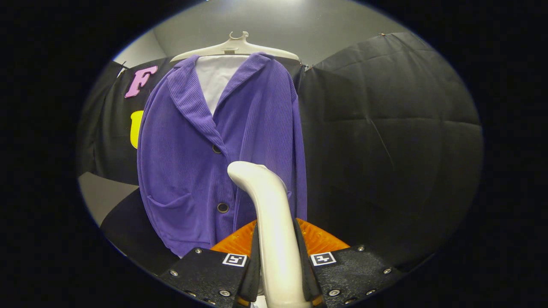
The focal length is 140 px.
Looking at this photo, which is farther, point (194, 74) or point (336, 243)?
point (194, 74)

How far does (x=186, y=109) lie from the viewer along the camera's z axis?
0.653 ft

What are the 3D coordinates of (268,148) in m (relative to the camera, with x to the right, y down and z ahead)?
(-0.017, -0.024, 0.258)

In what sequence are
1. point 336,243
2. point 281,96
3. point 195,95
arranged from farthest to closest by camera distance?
point 281,96 > point 195,95 > point 336,243

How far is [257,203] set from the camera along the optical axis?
0.13 meters

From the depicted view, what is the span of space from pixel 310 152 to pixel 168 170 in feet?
2.52

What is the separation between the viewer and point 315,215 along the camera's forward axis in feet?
2.49

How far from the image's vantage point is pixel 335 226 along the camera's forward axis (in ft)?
2.00

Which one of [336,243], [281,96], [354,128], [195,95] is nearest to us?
[336,243]

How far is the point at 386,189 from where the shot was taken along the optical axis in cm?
40.9

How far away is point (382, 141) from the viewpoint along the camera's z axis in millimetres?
432

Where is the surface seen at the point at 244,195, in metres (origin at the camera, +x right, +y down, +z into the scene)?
(-0.057, 0.072, 0.231)

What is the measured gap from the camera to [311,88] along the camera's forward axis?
2.780 ft

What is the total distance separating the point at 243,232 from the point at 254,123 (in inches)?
7.85

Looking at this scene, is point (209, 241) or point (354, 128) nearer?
point (209, 241)

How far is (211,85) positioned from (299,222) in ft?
1.04

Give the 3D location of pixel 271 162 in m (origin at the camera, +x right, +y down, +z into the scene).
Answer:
(-0.012, 0.007, 0.263)

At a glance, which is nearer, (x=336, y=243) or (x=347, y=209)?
(x=336, y=243)

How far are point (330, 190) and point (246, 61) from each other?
715 mm

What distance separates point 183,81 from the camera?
0.627 feet

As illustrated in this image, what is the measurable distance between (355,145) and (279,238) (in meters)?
0.59

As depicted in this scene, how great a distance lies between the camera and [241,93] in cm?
23.4

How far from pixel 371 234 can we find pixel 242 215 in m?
0.58
